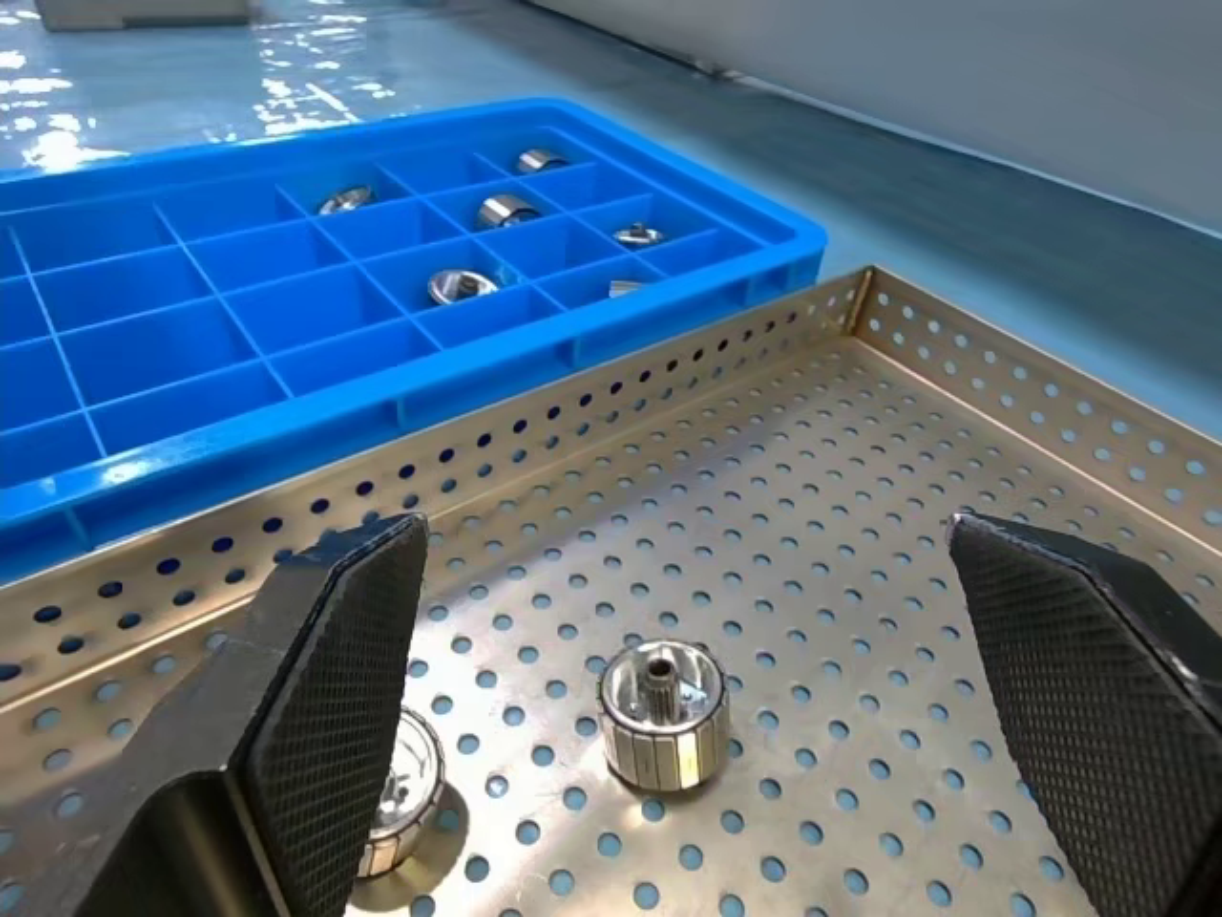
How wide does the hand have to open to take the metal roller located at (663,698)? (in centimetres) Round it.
3 cm
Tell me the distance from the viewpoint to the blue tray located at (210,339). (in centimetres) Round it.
30 cm
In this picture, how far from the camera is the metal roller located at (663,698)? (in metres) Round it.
0.19 m
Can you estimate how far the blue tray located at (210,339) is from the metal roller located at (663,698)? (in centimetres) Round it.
23 cm
